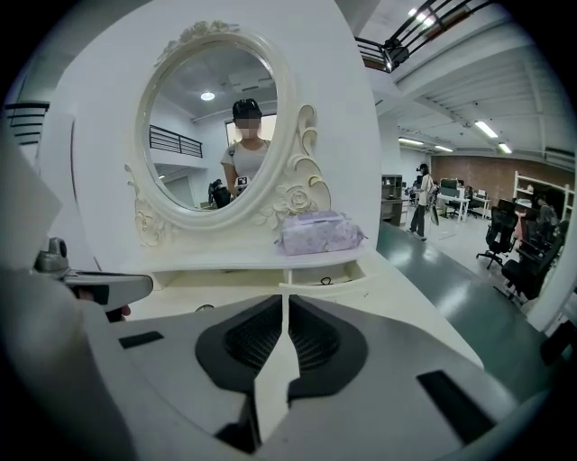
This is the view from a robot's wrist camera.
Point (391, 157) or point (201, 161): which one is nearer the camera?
point (391, 157)
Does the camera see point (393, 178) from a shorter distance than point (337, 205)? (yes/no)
no
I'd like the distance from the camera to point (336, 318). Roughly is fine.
6 centimeters
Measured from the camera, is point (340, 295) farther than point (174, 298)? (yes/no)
no
